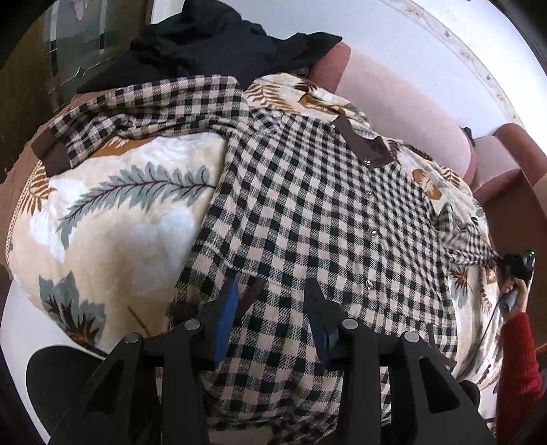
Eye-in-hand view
depth of the leaf-print blanket @ (119, 205) (inches) = 7.8
depth of the spot at pixel (308, 70) (inches) = 21.3
depth of the pink sofa @ (410, 113) (inches) = 20.7
depth of the spot at pixel (299, 335) (inches) = 7.1
depth of the spot at pixel (267, 333) (inches) = 7.0
depth of the spot at pixel (173, 70) (inches) = 13.6
